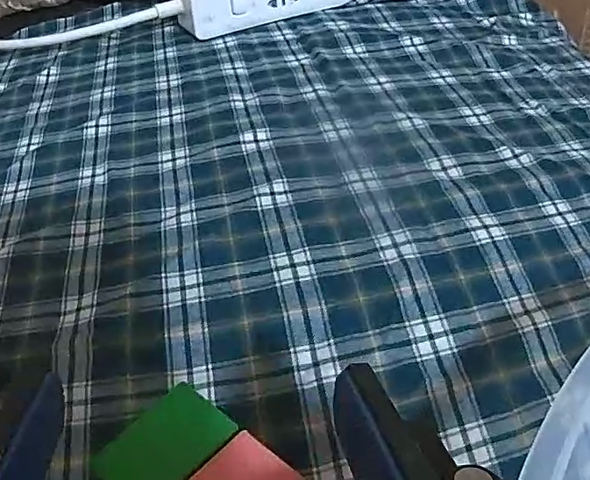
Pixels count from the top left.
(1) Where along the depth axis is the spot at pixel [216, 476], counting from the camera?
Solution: About 10.8 cm.
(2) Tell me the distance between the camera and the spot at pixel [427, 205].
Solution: About 21.0 cm.
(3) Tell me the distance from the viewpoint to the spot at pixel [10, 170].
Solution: About 23.6 cm.
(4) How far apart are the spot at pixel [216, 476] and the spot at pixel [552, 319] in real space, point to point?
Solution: About 12.5 cm.
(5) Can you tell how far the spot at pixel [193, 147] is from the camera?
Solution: About 24.3 cm.
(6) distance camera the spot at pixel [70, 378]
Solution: About 15.7 cm.
